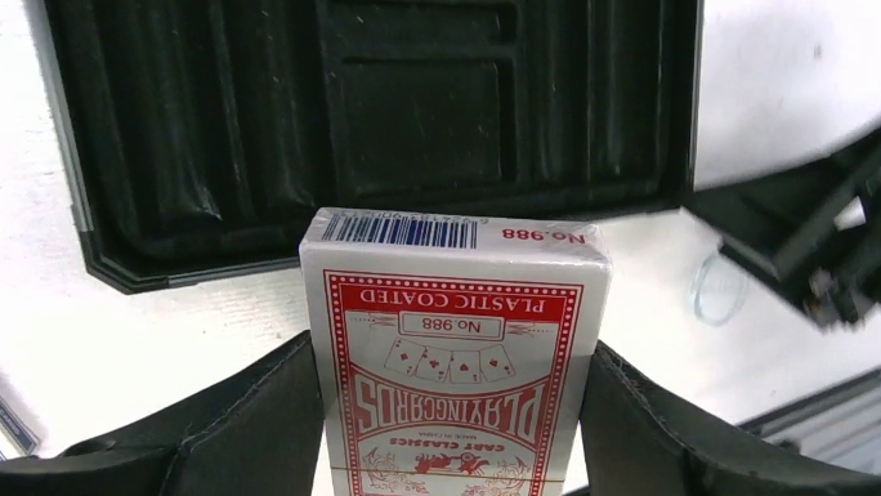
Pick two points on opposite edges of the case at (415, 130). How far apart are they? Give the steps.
Actual size ≈ 31.2 cm
Opposite edges: (59, 130), (693, 130)
Size in pixels = 693 − 59 = 634 px
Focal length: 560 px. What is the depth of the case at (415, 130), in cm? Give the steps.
Depth = focal length × actual size ÷ size in pixels = 560 × 31.2 ÷ 634 = 27.6 cm
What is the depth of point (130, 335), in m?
0.27
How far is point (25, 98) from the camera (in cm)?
23.0
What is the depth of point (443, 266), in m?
0.12
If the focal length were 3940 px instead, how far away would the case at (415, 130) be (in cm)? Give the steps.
Depth = focal length × actual size ÷ size in pixels = 3940 × 31.2 ÷ 634 = 193.9 cm
